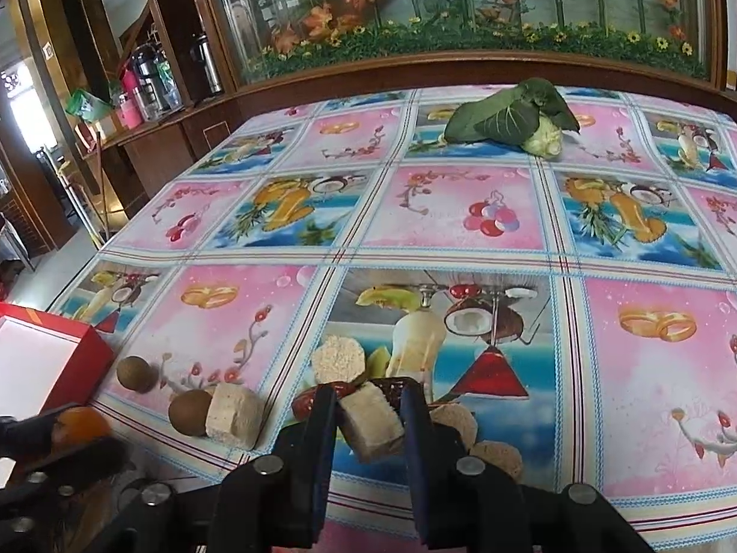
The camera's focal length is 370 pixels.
Edge to edge, the pale beige chunk at <371, 428> spans 0.02 meters.
The distance from the camera to the pale beige chunk at <371, 428> is 0.11 meters.
In the real scene, the pale beige chunk at <371, 428> and the pale cake block at <338, 358> are separated by 0.06 meters, point to point.
The distance between the lens and the pale cake block at <338, 358> is 0.17 meters.
